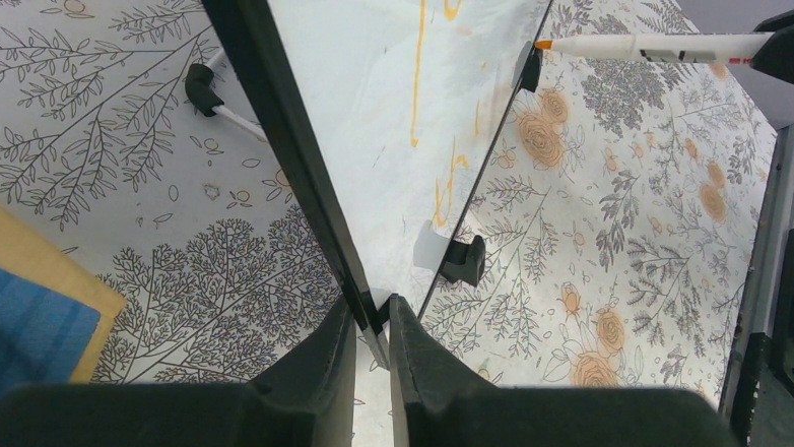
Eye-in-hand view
Question: Are the gripper fingertips closer than 0.4 metres to the marker at (661, 48)?
(a) No (b) Yes
Answer: (b)

Question: how far left-right is the whiteboard at (404, 63) relative to the hand
Answer: right by 0.007 metres

Question: What is the projected distance from the fingertips to the whiteboard at (404, 63) along the approach direction?
Answer: 0.007 metres

